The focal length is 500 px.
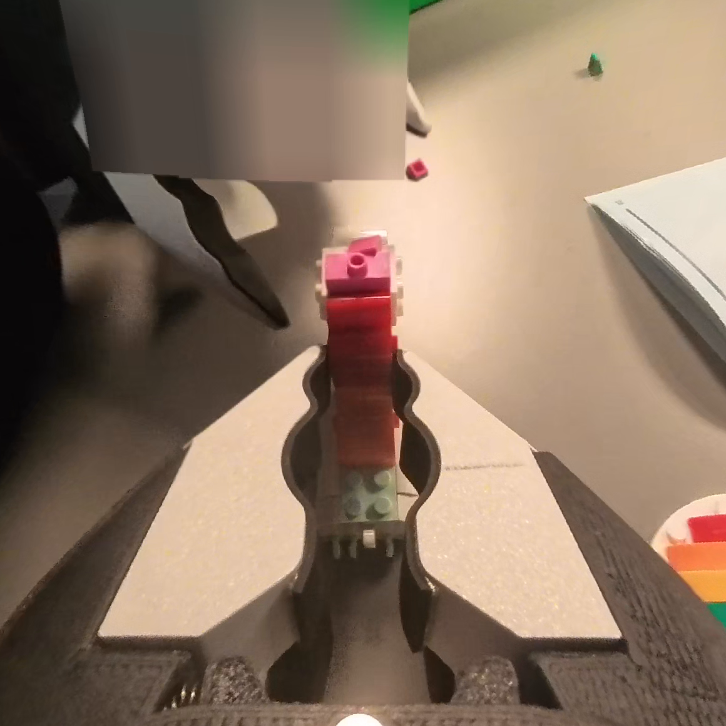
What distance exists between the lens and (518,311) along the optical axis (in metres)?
0.204

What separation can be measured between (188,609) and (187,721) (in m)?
0.017

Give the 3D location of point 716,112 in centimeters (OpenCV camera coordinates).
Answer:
(17.2, -12.1, 25.5)

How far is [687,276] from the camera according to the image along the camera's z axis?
0.185 metres

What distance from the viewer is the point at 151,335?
0.725 ft

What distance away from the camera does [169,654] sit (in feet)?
0.199

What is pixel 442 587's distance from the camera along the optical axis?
6.8 centimetres

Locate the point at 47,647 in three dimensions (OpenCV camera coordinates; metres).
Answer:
(-0.039, 0.036, 0.060)

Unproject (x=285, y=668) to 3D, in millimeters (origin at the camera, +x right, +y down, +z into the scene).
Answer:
(-23, 90, 142)

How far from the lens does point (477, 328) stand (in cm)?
20.2

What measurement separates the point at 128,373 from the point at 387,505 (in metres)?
0.133

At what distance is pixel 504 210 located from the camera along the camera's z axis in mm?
237

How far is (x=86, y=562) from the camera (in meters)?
0.072

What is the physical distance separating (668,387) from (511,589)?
0.142m

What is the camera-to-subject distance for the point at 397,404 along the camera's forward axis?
131 mm

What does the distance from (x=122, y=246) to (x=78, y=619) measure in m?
0.227
